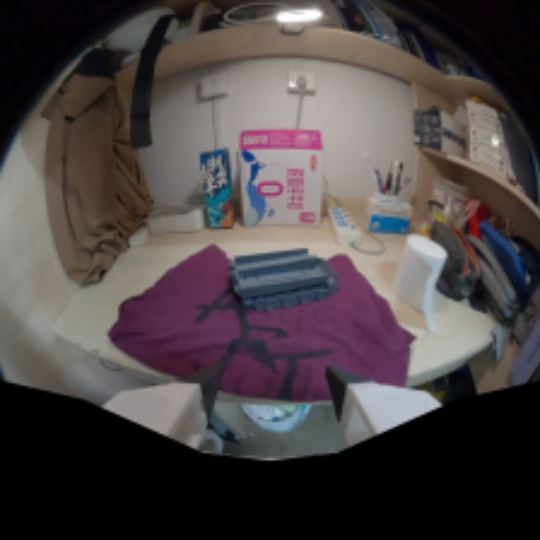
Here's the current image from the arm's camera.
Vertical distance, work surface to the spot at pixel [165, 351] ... 0.016 m
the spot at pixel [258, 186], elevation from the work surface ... 0.123 m
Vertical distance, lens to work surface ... 0.242 m
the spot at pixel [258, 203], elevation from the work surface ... 0.074 m
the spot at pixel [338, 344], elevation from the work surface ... 0.015 m
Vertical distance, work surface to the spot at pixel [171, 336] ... 0.019 m
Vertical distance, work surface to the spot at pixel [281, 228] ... 0.000 m
